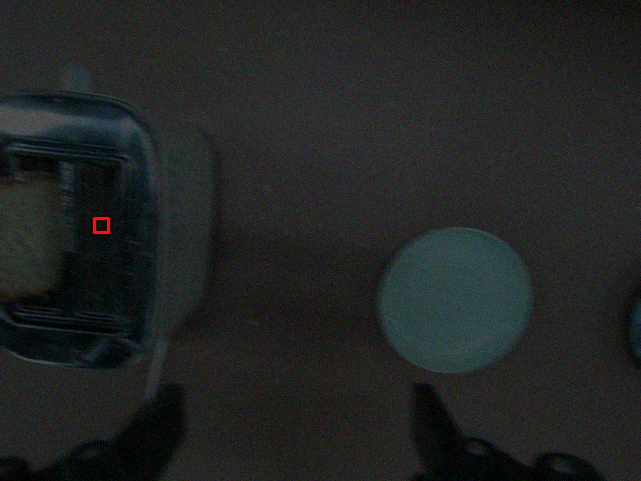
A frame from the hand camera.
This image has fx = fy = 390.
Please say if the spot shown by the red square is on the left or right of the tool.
left

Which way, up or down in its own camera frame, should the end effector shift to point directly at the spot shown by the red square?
up

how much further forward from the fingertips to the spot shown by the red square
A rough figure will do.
20 cm

